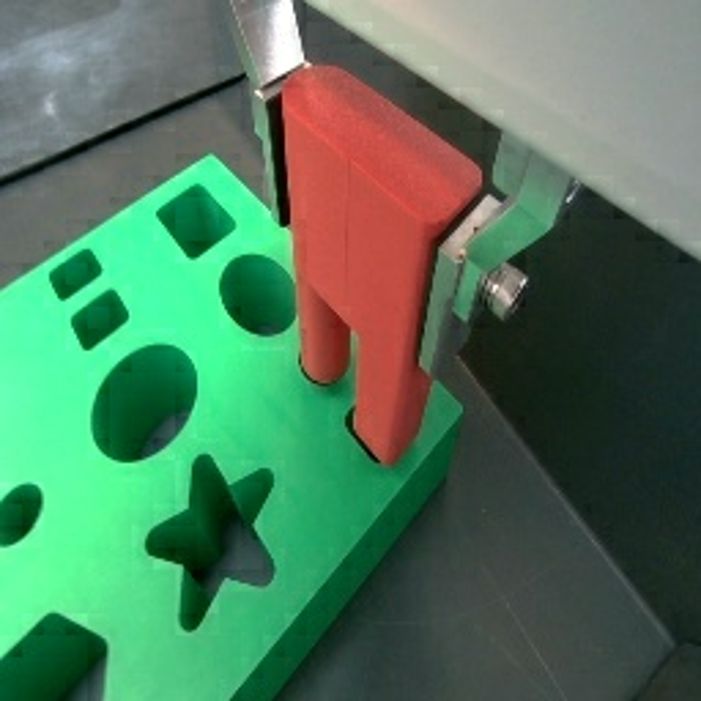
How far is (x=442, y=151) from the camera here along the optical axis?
0.114 meters

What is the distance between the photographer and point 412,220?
0.345ft

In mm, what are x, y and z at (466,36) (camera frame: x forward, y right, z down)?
(73, 21, -40)

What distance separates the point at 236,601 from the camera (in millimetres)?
166

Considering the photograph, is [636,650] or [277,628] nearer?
[277,628]

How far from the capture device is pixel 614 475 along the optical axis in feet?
0.669

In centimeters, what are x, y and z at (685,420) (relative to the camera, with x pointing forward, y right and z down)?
(17.4, 14.2, 2.2)

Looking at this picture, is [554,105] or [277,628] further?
[277,628]

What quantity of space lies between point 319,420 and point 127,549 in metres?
0.091

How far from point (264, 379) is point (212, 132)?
0.907 feet

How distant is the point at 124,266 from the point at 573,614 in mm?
283

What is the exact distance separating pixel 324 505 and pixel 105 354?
0.447ft

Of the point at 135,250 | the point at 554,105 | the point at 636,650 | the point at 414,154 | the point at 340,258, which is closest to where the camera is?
the point at 554,105

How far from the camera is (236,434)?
20.1 centimetres

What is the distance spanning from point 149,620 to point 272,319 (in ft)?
0.512

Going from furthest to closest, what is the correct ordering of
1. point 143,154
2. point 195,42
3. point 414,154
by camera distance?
point 195,42, point 143,154, point 414,154

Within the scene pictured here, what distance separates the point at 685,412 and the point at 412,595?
134 millimetres

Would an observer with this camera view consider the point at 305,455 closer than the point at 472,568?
Yes

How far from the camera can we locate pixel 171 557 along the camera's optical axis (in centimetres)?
19.7

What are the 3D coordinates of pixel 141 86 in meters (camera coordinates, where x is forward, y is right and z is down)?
(0.425, -0.202, -0.199)

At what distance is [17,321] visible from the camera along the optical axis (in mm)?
242

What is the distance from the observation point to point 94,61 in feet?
1.353

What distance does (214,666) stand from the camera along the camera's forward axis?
0.509 ft
